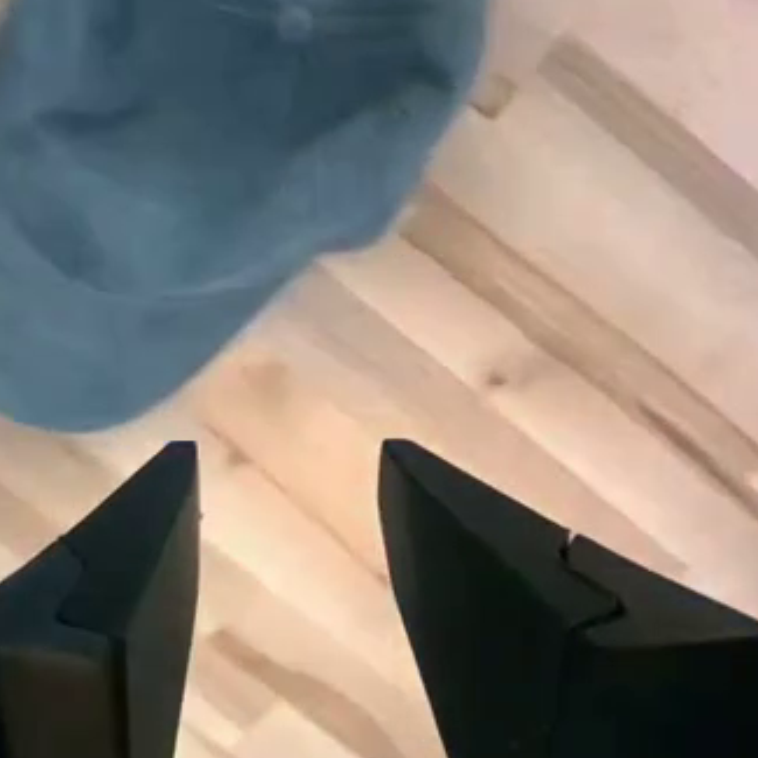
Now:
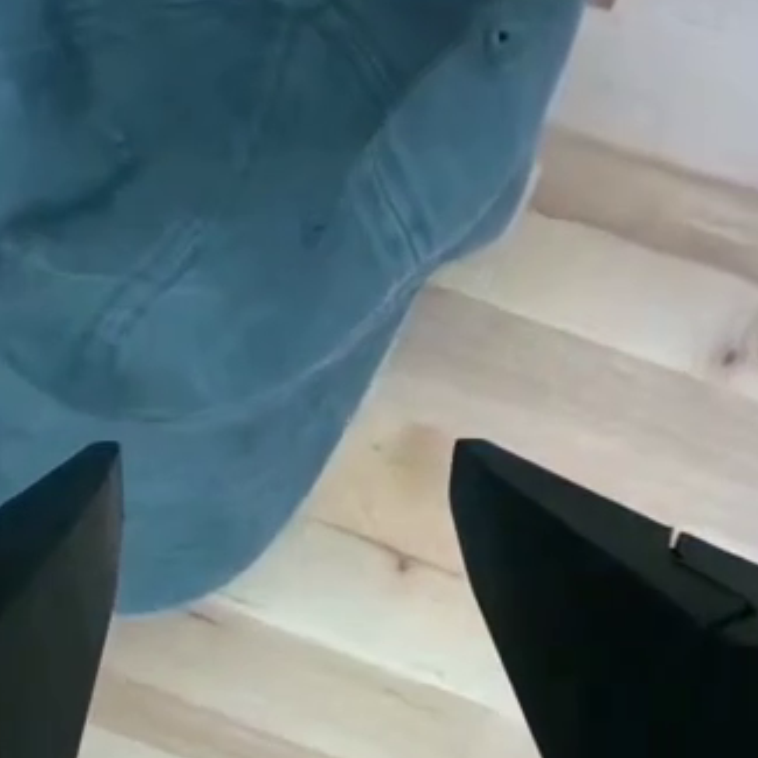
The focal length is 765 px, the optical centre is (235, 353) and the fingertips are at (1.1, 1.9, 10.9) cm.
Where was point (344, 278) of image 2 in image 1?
[260, 229]
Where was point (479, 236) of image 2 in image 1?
[357, 238]
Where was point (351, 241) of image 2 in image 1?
[272, 207]
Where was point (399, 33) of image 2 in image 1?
[347, 85]
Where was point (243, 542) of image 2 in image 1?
[125, 403]
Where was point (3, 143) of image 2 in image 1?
[61, 61]
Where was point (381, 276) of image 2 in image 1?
[284, 235]
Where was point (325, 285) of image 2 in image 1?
[246, 230]
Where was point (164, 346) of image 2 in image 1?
[125, 236]
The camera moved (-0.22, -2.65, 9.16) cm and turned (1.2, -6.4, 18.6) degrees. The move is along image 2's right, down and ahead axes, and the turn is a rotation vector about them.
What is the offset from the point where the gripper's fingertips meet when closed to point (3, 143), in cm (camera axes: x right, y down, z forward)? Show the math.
Match in image 1: (61, 61)
Lens distortion: small
Corrected for the turn = (61, 61) rotated by (-1.2, 6.4, -18.6) degrees = (70, 141)
Shift in x = 70 - 3 = 67 px
Pixels from centre = 70 - 235 = -165 px
Depth = (focal length * move right - pixels from centre * move ahead) / shift = (765 * (-0.22) - (-165) * 9.16) / 67 = (-168.3 - (-1511.4)) / 67 = 1343.1 / 67 = 20.0 cm
Right of the camera = (x - centre x) * depth / focal length = (3 - 235) * 20.0 / 765 = -6.1 cm
Down from the camera = (y - centre y) * depth / focal length = (143 - 353) * 20.0 / 765 = -5.5 cm
From the fingertips = (right, down, depth) - fingertips = (-6.1, -5.5, 20.0) - (1.1, 1.9, 10.9) = (-7.2, -7.4, 9.1) cm
Between the fingers? no
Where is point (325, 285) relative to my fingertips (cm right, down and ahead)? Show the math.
Match in image 1: (246, 230)
Lens distortion: small
Corrected for the turn = (246, 230) rotated by (-1.2, 6.4, -18.6) degrees = (293, 235)
Shift in y = 235 - 285 = -50 px
Pixels from centre = 235 - 353 = -118 px
Depth = (focal length * move down - pixels from centre * move ahead) / shift = (765 * (-2.65) - (-118) * 9.16) / (-50) = (-2027.25 - (-1080.88)) / (-50) = -946.37 / (-50) = 18.9 cm
Right of the camera = (x - centre x) * depth / focal length = (325 - 235) * 18.9 / 765 = 2.2 cm
Down from the camera = (y - centre y) * depth / focal length = (285 - 353) * 18.9 / 765 = -1.7 cm
From the fingertips = (right, down, depth) - fingertips = (2.2, -1.7, 18.9) - (1.1, 1.9, 10.9) = (1.1, -3.6, 8.0) cm
Between the fingers? no
